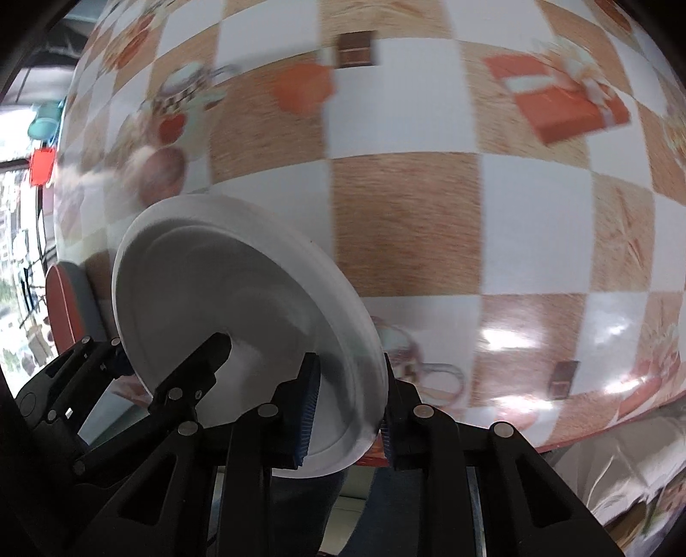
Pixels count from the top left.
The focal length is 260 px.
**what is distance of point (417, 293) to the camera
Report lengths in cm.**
That's 15cm.

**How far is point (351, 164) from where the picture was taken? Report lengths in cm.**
14cm.

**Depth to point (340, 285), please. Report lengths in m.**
About 0.09m from the camera.

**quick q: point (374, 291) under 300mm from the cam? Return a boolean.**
True

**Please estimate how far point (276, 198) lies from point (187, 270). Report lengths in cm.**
My estimate is 7cm.

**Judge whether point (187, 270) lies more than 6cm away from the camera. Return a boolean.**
True

